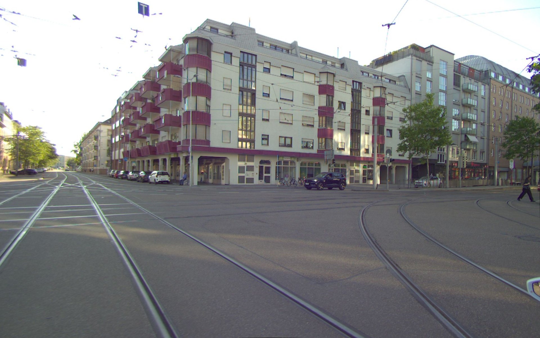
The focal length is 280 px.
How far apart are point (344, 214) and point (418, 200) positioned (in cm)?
780

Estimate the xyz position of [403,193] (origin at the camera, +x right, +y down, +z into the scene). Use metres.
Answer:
(9.61, 1.54, 20.24)

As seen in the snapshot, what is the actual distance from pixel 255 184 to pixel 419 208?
17923mm

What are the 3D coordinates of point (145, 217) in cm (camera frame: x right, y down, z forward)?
(-389, 137, 850)

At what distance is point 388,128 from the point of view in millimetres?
45109

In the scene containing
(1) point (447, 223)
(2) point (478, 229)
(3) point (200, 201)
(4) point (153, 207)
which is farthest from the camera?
(3) point (200, 201)

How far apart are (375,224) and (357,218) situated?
1.09 meters

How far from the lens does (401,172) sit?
156 feet

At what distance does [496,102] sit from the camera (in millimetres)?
64657

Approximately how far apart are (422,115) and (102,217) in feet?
104

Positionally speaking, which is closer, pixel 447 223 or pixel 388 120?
pixel 447 223

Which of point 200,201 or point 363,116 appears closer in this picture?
point 200,201

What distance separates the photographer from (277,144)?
3368 cm

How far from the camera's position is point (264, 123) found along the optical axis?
1290 inches

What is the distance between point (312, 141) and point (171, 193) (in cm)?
2354

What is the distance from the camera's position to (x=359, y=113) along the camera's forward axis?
1616 inches

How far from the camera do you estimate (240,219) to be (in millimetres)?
8517

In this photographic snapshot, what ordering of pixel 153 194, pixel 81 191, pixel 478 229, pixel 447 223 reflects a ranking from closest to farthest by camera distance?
pixel 478 229, pixel 447 223, pixel 153 194, pixel 81 191

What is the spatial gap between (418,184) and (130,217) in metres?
29.8

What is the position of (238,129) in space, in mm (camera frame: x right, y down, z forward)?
(-3820, -4495, 31297)

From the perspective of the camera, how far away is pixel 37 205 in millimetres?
10606

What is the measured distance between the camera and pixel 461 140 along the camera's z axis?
55327 millimetres

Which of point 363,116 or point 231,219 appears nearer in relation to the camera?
point 231,219
